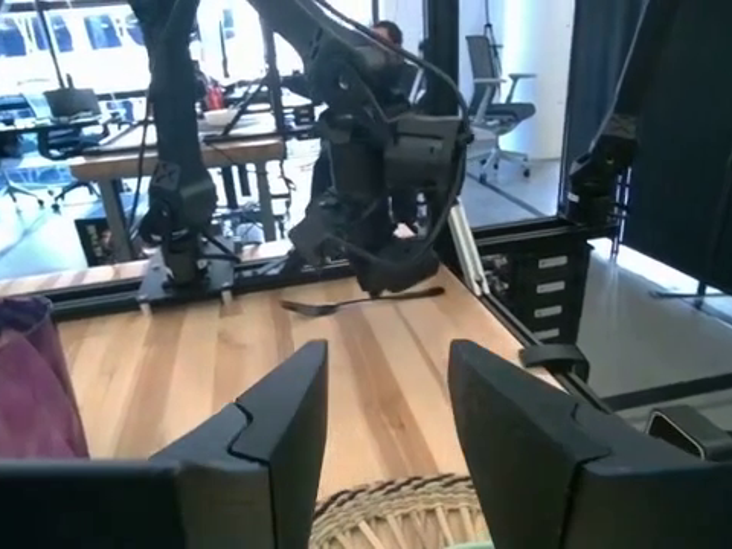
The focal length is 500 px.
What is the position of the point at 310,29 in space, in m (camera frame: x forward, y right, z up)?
(0.452, -0.052, 0.225)

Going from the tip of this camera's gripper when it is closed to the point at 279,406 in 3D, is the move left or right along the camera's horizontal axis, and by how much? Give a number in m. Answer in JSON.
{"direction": "left", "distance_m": 0.018}

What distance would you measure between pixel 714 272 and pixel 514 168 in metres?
2.32

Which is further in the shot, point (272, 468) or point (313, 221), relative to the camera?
point (313, 221)

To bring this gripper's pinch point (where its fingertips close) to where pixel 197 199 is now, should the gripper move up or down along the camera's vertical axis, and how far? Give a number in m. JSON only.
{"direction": "up", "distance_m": 0.114}

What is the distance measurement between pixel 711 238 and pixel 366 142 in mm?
2376

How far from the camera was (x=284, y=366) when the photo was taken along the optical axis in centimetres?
9.0

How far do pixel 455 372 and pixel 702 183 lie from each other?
2.67m

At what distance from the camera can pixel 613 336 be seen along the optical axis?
6.719ft

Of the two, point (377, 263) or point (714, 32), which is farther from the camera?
point (714, 32)

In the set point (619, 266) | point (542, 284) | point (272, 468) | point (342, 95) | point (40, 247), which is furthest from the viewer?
point (40, 247)

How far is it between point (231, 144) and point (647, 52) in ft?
5.00

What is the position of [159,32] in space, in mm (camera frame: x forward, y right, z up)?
(508, -217, 254)

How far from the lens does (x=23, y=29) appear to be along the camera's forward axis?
374.0cm

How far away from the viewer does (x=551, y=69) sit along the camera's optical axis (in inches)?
150.72

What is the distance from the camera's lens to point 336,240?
51.2 centimetres

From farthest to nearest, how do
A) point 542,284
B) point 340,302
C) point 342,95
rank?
1. point 542,284
2. point 340,302
3. point 342,95

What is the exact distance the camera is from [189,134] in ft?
1.88

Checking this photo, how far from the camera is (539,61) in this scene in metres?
3.94

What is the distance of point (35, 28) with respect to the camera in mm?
3754

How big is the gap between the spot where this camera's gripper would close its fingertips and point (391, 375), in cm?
39.3

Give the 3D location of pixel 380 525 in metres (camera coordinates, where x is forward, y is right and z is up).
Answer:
(0.335, 0.010, -0.171)

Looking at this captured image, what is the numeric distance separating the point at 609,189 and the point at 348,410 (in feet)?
1.79

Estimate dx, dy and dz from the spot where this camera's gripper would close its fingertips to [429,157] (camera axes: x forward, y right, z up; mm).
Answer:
(350, 52, 128)

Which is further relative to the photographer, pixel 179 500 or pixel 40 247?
pixel 40 247

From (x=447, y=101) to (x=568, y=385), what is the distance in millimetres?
379

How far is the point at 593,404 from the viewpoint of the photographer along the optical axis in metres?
0.44
